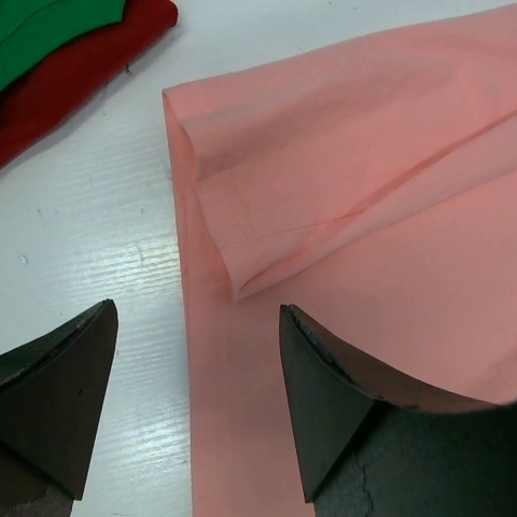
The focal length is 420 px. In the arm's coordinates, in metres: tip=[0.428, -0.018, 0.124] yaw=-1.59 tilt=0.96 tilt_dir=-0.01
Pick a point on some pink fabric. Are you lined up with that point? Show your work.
Pink fabric: at (366, 182)
Where the gripper would land if it went straight down: (207, 304)
Gap right in the image ≈ 0.098 m
Gap up in the image ≈ 0.076 m
Image right, in the arm's axes = (cos(yaw), sin(yaw)) = (cos(-1.59), sin(-1.59)) = (-0.019, -1.000)
Image up, in the arm's axes = (-sin(yaw), cos(yaw)) = (1.000, -0.019)
Move = gap right · image right + gap up · image up = 0.098 · (-0.019, -1.000) + 0.076 · (1.000, -0.019) = (0.074, -0.099) m
Goal = tip + move = (0.428, -0.018) + (0.074, -0.099) = (0.502, -0.117) m
Distance to move = √(0.074² + (-0.099)²) = 0.124 m
Lined up (within 0.02 m)? 0.124 ≥ 0.02, so no
